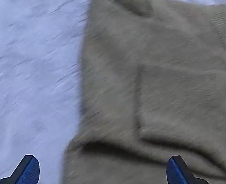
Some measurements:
Q1. What is the depth value of the surface at (209, 92)? Give it in millimetres. Digits only.
A1. 168

Q2. Find which of the surface at (172, 98) and the surface at (95, 0) lies farther from the camera.
A2. surface at (95, 0)

Q3. Compute the norm of the vector from the surface at (146, 93) to the surface at (68, 112). Give it in millimetres. Digits only.
A3. 62

Q4. Along the viewing direction, how far away is the surface at (142, 31)? Give it in millimetres. Digits only.
A4. 190

Q5. Tell me the distance from the viewpoint to the surface at (178, 77). Give it in millimetres. Digits only.
A5. 170

Q6. what depth is the surface at (146, 93) at
Give it in millimetres. Digits only.
A6. 160

Q7. Tell me if the surface at (68, 112) is nearer to the camera than 80 millimetres. Reply YES or NO.
A7. NO

